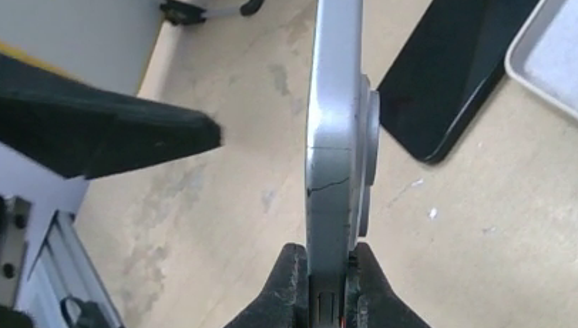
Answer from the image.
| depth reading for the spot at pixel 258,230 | 43.9 cm. |
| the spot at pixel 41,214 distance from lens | 76.4 cm. |
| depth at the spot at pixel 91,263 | 66.0 cm. |
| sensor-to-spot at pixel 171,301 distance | 50.7 cm. |
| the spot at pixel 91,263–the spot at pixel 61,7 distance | 27.9 cm. |
